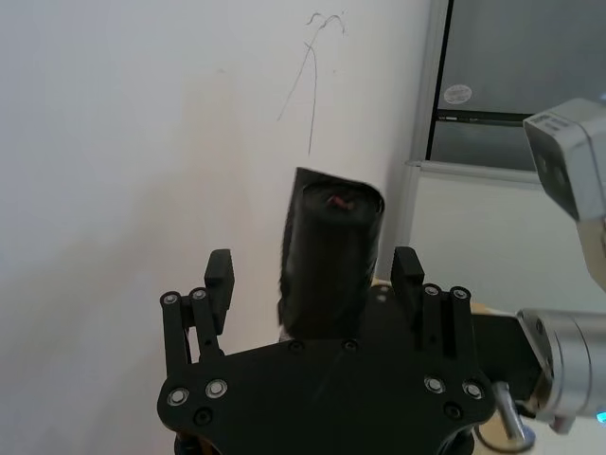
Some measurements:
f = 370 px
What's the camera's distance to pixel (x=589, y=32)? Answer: 1.124 m
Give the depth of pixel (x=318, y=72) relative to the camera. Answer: 0.457 m
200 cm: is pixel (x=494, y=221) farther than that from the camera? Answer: no
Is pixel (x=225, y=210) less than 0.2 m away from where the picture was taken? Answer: no
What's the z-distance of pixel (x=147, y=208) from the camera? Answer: 0.238 m
